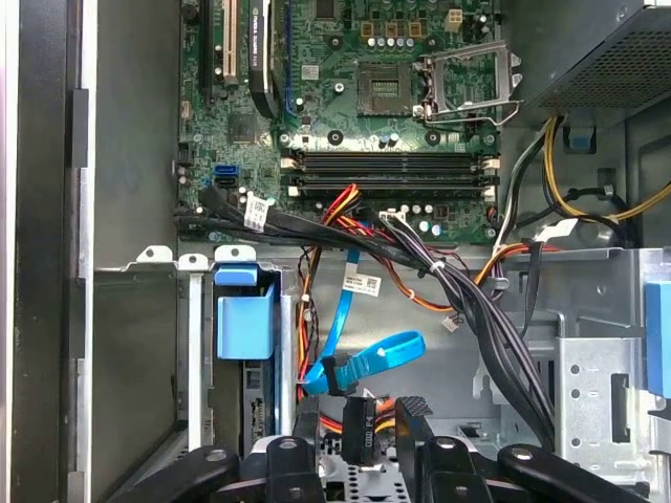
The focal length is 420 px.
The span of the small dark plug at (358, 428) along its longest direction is 2.4 cm.
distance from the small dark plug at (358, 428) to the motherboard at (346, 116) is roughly 23.7 cm
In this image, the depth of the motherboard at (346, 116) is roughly 32.0 cm.
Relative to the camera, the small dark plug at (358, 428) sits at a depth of 15.5 cm.
